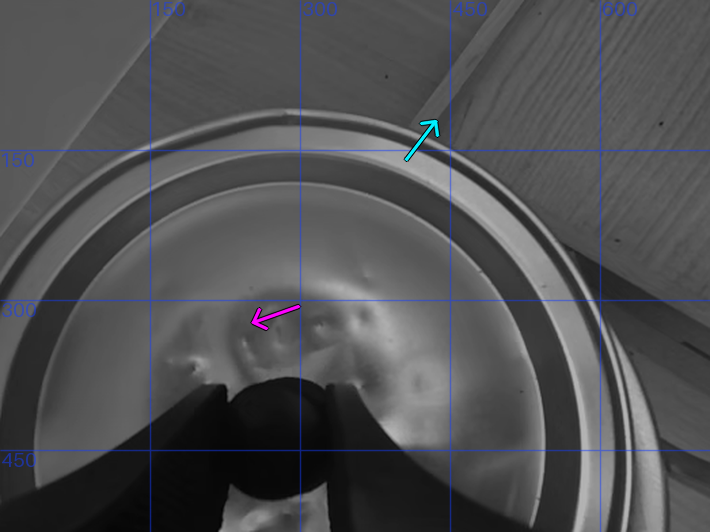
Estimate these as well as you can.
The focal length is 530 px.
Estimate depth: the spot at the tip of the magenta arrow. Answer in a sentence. The spot at the tip of the magenta arrow lies at roughly 141 mm from the camera.
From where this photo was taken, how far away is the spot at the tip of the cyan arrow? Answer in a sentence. The range from the camera to the spot at the tip of the cyan arrow is 210 mm.
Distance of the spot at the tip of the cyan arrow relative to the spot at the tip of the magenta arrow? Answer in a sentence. Going straight from the spot at the tip of the magenta arrow to the spot at the tip of the cyan arrow covers 116 mm.
